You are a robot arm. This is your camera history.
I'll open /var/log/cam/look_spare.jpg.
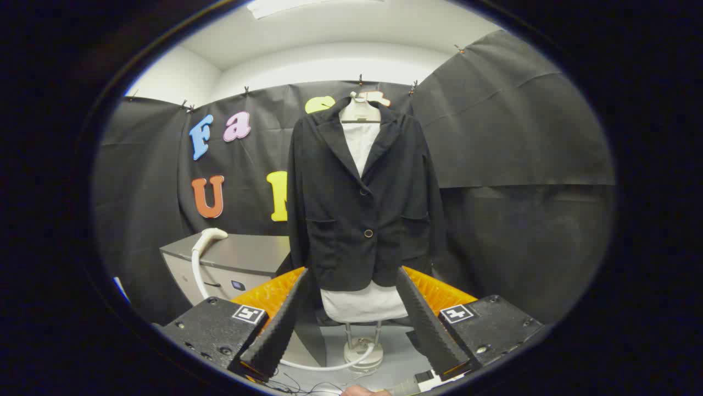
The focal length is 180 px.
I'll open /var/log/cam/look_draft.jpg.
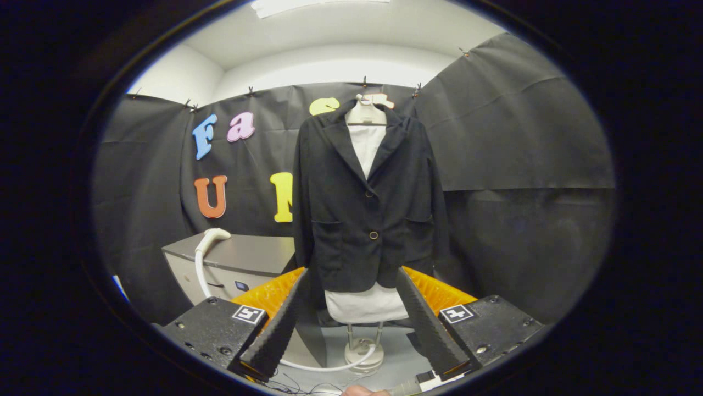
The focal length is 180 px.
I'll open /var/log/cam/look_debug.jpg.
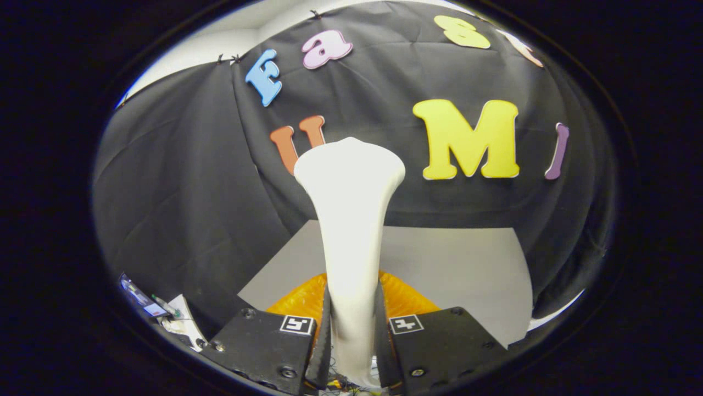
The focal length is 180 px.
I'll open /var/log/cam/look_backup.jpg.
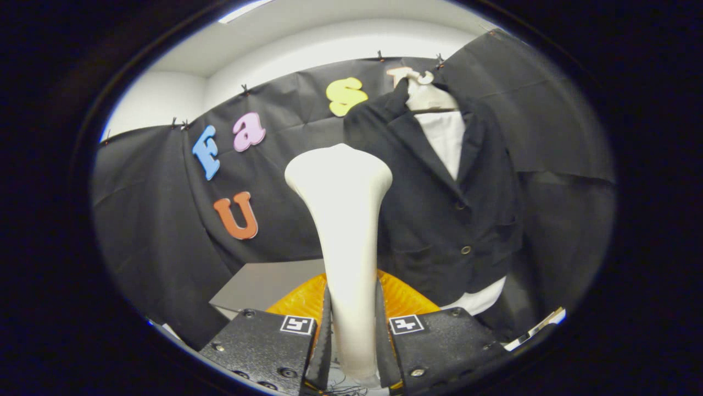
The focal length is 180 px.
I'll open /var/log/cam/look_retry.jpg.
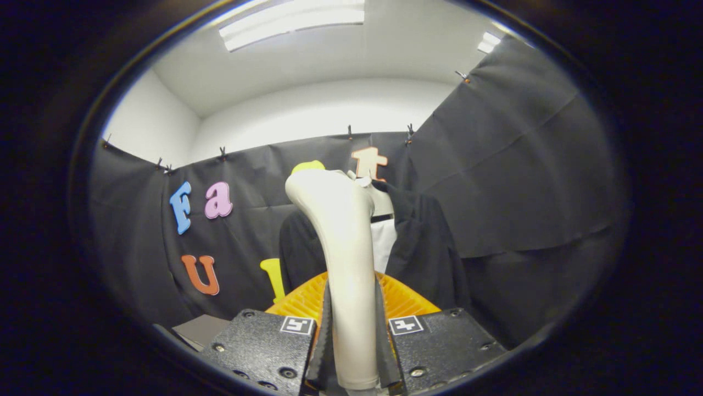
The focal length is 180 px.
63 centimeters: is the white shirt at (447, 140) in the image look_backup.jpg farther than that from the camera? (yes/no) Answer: no
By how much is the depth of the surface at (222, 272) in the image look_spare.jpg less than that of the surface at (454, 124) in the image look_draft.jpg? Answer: 32 centimeters
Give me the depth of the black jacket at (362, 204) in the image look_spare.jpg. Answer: 46 centimeters
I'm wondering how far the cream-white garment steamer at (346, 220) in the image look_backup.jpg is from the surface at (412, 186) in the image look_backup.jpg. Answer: 23 centimeters
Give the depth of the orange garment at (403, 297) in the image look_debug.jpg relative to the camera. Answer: 9 centimeters
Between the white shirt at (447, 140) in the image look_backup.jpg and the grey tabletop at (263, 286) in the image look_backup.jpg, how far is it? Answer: 69 centimeters
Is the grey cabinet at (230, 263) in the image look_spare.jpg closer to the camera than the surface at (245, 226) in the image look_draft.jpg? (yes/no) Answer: yes
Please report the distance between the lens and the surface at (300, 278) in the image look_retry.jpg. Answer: 31 centimeters
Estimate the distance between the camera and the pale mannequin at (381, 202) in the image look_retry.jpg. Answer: 40 centimeters
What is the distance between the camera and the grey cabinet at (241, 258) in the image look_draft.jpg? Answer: 42 centimeters
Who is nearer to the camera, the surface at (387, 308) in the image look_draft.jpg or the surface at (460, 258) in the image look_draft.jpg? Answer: the surface at (387, 308) in the image look_draft.jpg
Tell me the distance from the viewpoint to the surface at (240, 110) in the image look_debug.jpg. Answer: 61 centimeters
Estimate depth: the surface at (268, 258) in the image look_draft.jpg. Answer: 45 centimeters
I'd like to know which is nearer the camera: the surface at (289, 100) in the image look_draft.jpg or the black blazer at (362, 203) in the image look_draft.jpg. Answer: the black blazer at (362, 203) in the image look_draft.jpg
